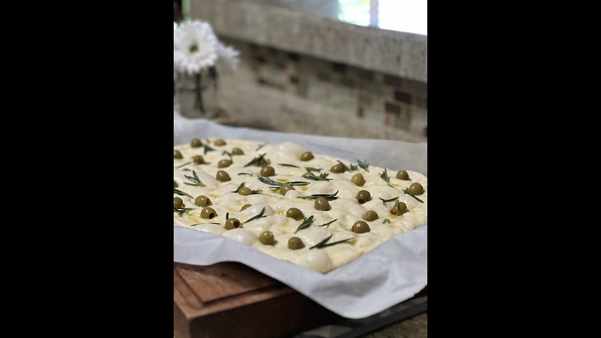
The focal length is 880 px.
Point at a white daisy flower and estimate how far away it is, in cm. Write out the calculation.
Pixel: (194, 47)
Edges: (190, 74), (197, 21)
Apparent size = sqrt((197 - 190)^2 + (74 - 21)^2) = 53 px
Real size ≈ 9.5 cm
Distance = focal length * real size / apparent size = 880 * 9.5 / 53 = 157.7 cm
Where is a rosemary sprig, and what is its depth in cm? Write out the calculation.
Pixel: (281, 183)
Edges: (259, 180), (308, 183)
Apparent size = sqrt((308 - 259)^2 + (183 - 180)^2) = 49 px
Real size ≈ 6.6 cm
Distance = focal length * real size / apparent size = 880 * 6.6 / 49 = 118.5 cm
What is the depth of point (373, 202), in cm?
111.7
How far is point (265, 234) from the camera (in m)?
1.009
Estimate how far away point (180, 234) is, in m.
1.022
